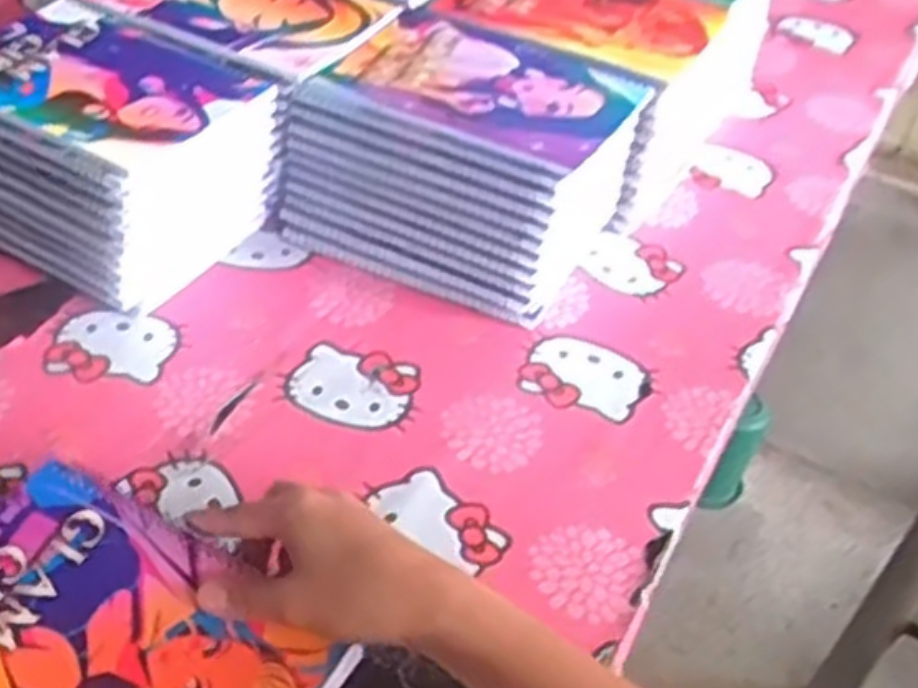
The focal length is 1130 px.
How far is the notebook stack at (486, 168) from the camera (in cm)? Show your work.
Edges: (290, 96), (615, 212)
Actual size ≈ 24.8 cm
Apparent size = √((615 − 290)² + (212 − 96)²) = 345 px
Distance from the camera = focal length × actual size / apparent size = 1130 × 24.8 / 345 = 81.2 cm
